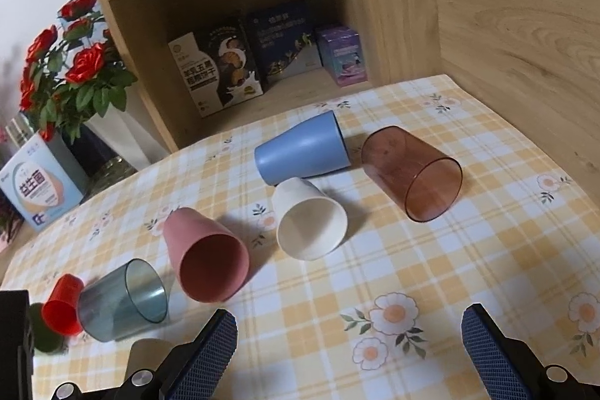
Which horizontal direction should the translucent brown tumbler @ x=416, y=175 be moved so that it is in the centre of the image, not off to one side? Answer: left
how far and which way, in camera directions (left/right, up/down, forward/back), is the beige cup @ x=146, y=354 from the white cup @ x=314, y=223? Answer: 0.130m left, 0.107m down, 0.096m back
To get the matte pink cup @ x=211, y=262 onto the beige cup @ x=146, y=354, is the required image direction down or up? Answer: down
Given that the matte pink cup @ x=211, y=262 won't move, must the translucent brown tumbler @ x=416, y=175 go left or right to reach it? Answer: left
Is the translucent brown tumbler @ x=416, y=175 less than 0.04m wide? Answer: no
